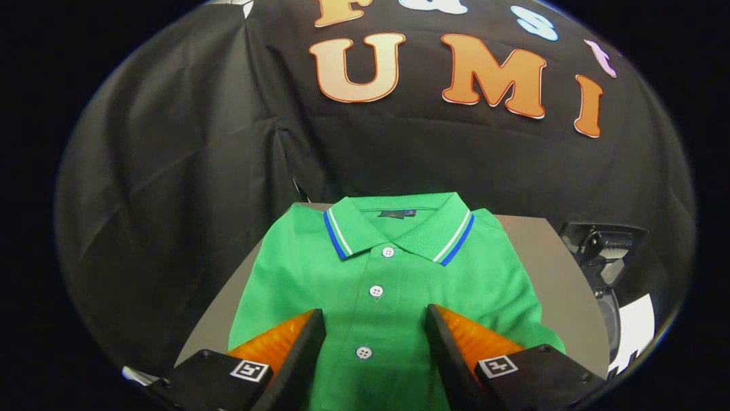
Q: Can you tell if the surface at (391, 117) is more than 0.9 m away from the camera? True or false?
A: False.
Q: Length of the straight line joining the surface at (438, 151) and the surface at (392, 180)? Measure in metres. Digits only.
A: 0.229
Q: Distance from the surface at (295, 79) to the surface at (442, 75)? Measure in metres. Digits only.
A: 0.527
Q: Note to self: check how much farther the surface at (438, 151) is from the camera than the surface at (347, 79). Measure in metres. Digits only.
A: 0.106
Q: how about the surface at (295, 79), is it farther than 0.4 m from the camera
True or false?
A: True.
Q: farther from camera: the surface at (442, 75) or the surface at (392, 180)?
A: surface at (392, 180)
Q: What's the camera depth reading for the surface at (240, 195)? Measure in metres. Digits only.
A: 0.704
